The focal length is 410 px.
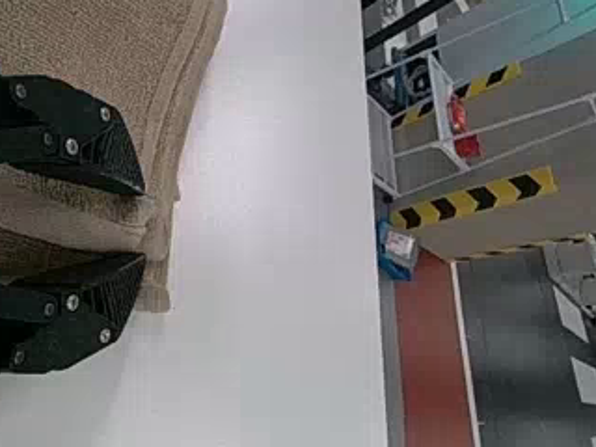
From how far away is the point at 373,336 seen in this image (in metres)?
0.362

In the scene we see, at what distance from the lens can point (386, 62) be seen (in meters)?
2.722

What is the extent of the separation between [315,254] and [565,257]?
668.4cm

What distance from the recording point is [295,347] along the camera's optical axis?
0.289 m

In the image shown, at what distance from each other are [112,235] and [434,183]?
6.877 ft

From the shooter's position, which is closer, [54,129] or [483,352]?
[54,129]

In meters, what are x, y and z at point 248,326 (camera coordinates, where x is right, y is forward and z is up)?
(-0.032, 0.262, -0.067)

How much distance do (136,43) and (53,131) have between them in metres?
0.131

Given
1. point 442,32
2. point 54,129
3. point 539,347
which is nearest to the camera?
point 54,129

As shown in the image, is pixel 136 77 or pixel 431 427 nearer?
pixel 136 77

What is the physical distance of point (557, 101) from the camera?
1.890 meters

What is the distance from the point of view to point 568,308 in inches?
250.26

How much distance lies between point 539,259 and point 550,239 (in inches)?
147.43

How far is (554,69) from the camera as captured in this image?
194.7 centimetres

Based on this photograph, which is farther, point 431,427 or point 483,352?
point 483,352

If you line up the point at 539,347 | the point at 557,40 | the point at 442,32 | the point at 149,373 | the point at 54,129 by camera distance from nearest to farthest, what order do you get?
the point at 54,129, the point at 149,373, the point at 557,40, the point at 442,32, the point at 539,347

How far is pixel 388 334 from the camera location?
198.1 centimetres

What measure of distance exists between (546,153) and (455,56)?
830mm

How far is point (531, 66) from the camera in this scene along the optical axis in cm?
202.9

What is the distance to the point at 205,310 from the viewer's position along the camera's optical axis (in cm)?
24.0

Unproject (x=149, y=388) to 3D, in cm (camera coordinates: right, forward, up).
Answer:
(-7.6, 20.3, -8.4)

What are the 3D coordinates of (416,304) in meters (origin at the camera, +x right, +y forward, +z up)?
(0.666, 2.310, -0.459)

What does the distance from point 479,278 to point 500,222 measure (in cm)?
131.3
